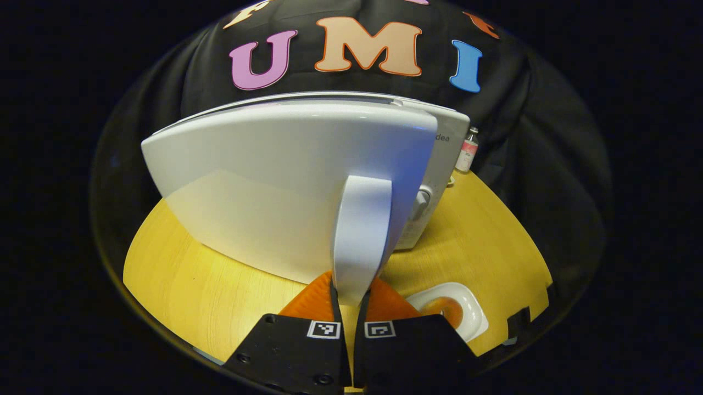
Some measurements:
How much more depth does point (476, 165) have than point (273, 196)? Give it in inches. roughly 19.7 inches
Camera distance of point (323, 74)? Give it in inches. roughly 16.9 inches
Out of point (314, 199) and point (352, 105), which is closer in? point (352, 105)
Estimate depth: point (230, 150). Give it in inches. roughly 3.4 inches
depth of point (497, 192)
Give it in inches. roughly 24.6 inches
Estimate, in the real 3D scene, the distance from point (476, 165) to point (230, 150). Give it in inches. roughly 32.2 inches
